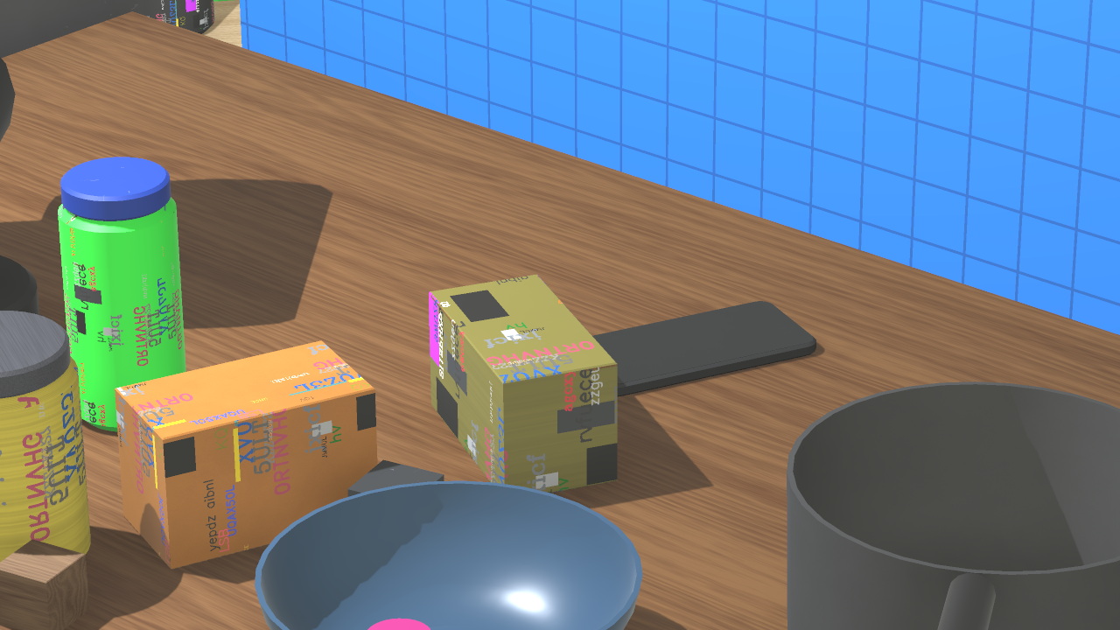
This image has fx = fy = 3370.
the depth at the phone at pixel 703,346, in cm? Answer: 202 cm, roughly.
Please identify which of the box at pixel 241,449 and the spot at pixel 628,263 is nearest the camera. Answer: The box at pixel 241,449 is closer.
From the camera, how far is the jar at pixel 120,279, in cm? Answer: The camera is 189 cm from the jar at pixel 120,279.
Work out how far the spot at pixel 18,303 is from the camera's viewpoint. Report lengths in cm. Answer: 202 cm or so.
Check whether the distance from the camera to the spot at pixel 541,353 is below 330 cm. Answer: Yes.
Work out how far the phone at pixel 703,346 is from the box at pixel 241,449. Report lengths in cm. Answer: Best guess: 35 cm.
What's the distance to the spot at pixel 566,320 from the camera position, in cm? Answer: Depth: 190 cm.
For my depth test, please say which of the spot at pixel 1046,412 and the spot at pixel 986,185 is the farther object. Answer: The spot at pixel 986,185 is further.
